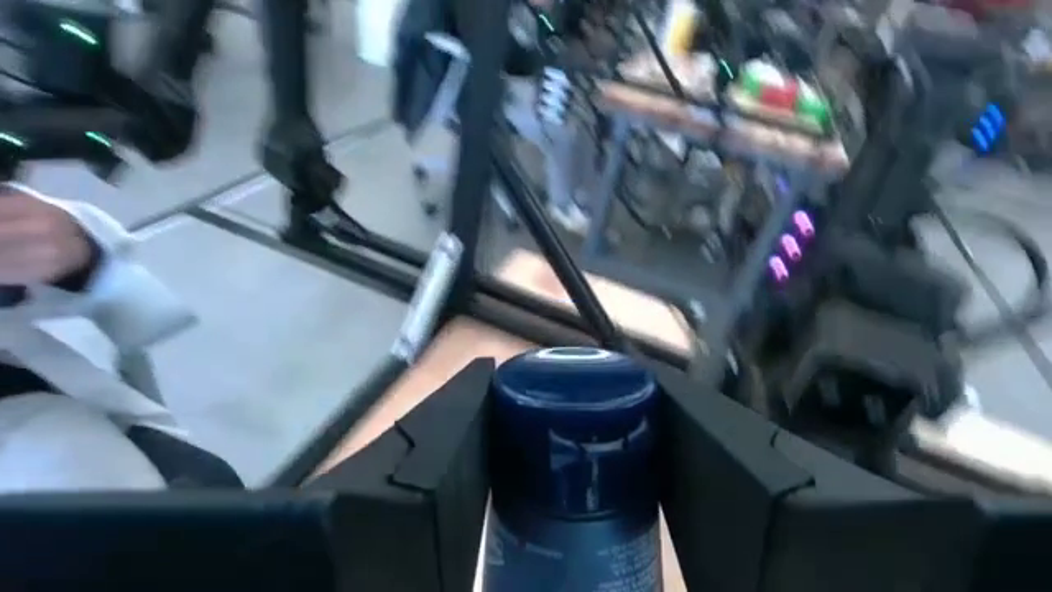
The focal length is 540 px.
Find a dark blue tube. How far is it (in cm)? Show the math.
Pixel: (571, 535)
Edges: (492, 469), (655, 469)
Span in pixels = 655 - 492 = 163 px
Actual span: about 2.7 cm
Depth = focal length * actual span / span in pixels = 540 * 2.7 / 163 = 8.9 cm
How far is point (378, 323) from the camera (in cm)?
188.9
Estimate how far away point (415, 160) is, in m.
3.018
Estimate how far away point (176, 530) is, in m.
0.034
